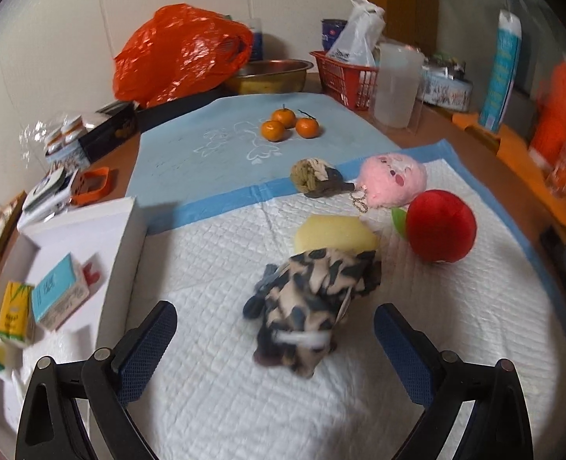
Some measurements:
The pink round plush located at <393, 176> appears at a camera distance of 209 mm.
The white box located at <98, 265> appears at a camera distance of 197 mm.
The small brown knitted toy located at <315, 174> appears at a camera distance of 242 mm.
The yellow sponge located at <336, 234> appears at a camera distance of 172 mm.
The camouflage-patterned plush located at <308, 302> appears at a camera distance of 110 mm.
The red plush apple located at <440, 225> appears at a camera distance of 160 mm.
